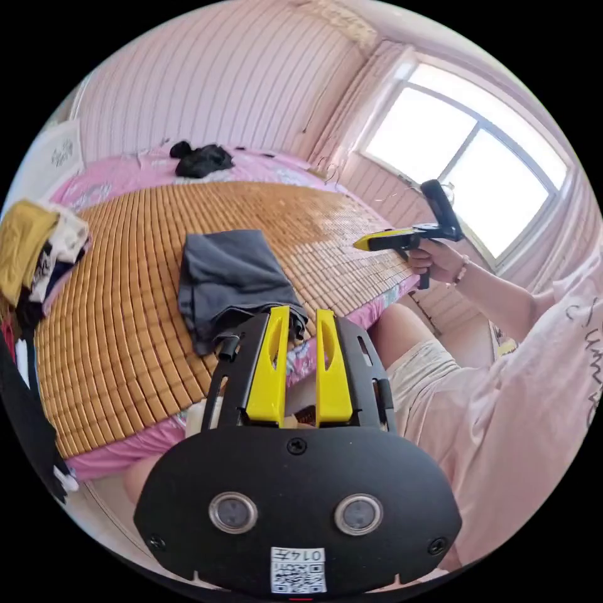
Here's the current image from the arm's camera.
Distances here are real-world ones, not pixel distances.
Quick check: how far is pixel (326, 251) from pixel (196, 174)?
around 0.708 m

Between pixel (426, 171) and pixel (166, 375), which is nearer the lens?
pixel (166, 375)

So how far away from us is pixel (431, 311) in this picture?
around 1.606 m

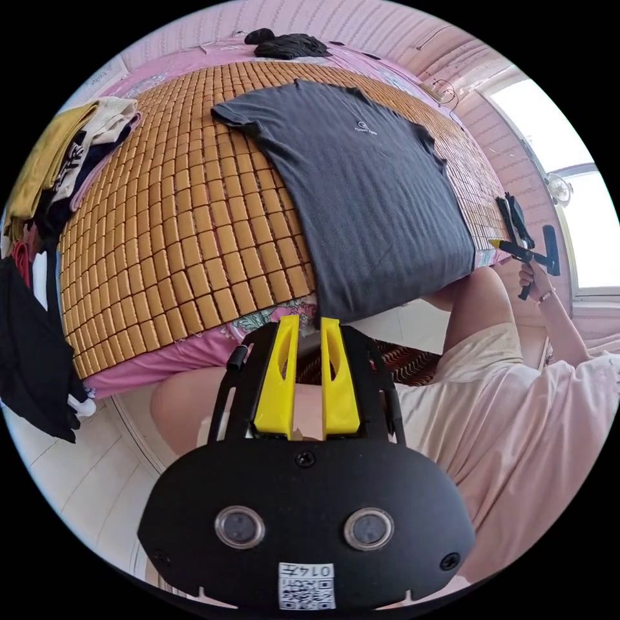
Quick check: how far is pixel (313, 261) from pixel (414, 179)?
around 0.316 m

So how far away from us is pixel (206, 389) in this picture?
around 0.192 m

